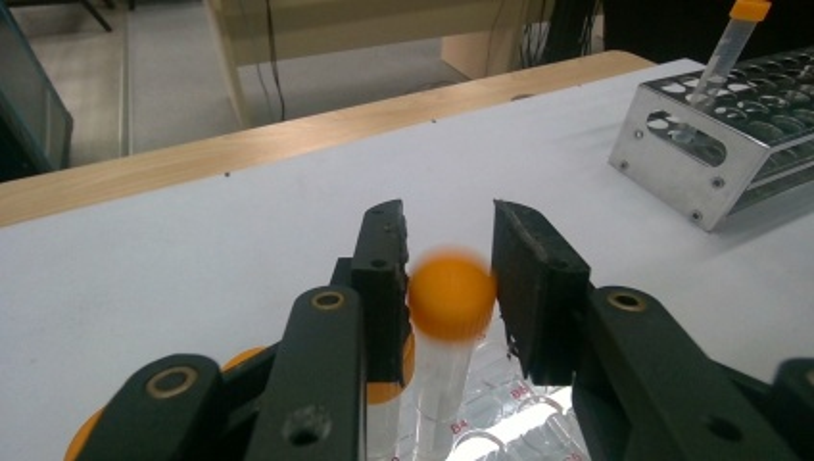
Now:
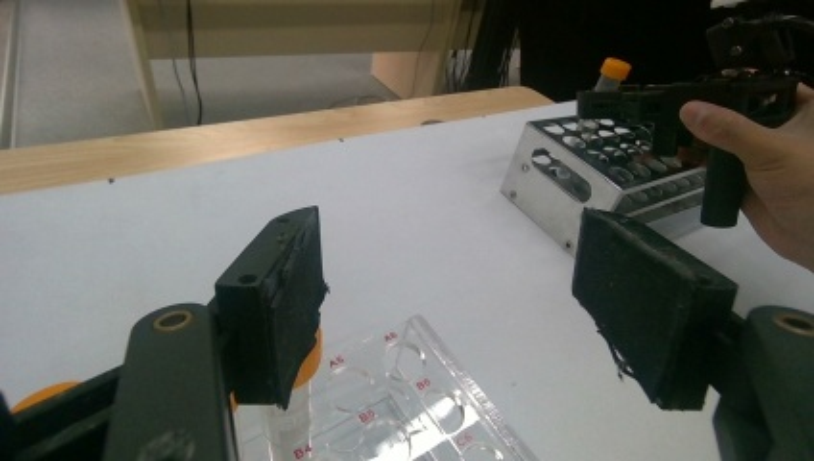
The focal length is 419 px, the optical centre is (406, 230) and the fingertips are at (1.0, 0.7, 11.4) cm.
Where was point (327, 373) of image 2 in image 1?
[474, 348]
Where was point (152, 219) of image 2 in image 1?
[267, 208]
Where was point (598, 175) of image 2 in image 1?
[735, 133]
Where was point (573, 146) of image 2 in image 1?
[698, 105]
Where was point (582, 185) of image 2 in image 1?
[714, 147]
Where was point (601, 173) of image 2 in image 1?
[740, 131]
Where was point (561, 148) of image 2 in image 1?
[685, 108]
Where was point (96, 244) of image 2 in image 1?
[222, 233]
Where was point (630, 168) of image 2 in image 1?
[776, 121]
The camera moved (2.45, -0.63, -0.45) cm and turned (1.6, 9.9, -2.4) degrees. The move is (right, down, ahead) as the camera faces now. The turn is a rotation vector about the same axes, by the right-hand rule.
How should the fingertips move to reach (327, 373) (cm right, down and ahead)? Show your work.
Same point in image 1: (474, 348)
Lens distortion: small
Corrected for the turn = (474, 348) rotated by (-1.6, -9.9, 2.4) degrees = (396, 360)
Shift in x = 396 - 327 = 69 px
Pixels from centre = 396 - 406 = -10 px
Depth = (focal length * move right - pixels from centre * move ahead) / shift = (419 * 2.45 - (-10) * (-0.45)) / 69 = (1026.55 - 4.5) / 69 = 1022.05 / 69 = 14.8 cm
Right of the camera = (x - centre x) * depth / focal length = (327 - 406) * 14.8 / 419 = -2.8 cm
Down from the camera = (y - centre y) * depth / focal length = (373 - 230) * 14.8 / 419 = 5.1 cm
Offset = (right, down, depth) - fingertips = (-2.8, 5.1, 14.8) - (1.0, 0.7, 11.4) = (-3.8, 4.4, 3.4) cm
Would the fingertips close on that exact spot? no
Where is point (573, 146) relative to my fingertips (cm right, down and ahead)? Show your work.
Same point in image 1: (698, 105)
Lens distortion: small, but the shift is too small to rely on once the turn is undone
Depth: about 33.4 cm
Right of the camera = (x - centre x) * depth / focal length = (573 - 406) * 33.4 / 419 = 13.3 cm
Down from the camera = (y - centre y) * depth / focal length = (146 - 230) * 33.4 / 419 = -6.7 cm
Offset = (right, down, depth) - fingertips = (13.3, -6.7, 33.4) - (1.0, 0.7, 11.4) = (12.3, -7.4, 22.0) cm
Would the fingertips close on that exact spot? no
